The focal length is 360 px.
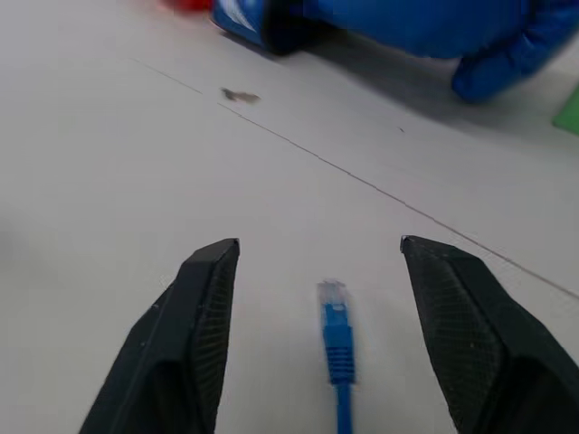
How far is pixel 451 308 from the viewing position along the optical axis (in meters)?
0.072

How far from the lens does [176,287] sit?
2.84 inches

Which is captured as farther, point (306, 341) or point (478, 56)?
point (478, 56)

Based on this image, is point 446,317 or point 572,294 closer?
point 446,317

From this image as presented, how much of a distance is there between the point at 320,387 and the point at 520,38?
0.751ft

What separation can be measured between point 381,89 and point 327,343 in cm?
21.6

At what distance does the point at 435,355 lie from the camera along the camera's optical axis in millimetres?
79

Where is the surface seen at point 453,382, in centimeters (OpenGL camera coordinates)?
(3.4, -3.3, -7.1)

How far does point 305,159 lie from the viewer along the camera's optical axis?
220 mm

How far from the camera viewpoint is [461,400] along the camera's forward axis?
2.69 inches

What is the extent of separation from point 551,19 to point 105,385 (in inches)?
10.60

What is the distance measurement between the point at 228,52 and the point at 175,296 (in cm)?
29.3

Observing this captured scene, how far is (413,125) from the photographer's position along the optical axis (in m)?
0.250

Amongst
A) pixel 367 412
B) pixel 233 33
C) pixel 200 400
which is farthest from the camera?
pixel 233 33

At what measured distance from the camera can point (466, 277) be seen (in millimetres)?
72

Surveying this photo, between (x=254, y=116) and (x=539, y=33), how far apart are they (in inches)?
7.05

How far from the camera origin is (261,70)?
29.5 cm

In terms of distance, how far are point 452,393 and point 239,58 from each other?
0.300 meters

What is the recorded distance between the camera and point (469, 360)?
6.5 cm

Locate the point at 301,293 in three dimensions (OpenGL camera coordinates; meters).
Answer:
(0.007, -0.031, -0.144)

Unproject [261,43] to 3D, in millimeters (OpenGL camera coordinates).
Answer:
(-20, 147, -299)

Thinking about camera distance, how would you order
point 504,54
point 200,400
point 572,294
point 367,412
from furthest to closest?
1. point 504,54
2. point 572,294
3. point 367,412
4. point 200,400

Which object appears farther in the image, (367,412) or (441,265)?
(367,412)
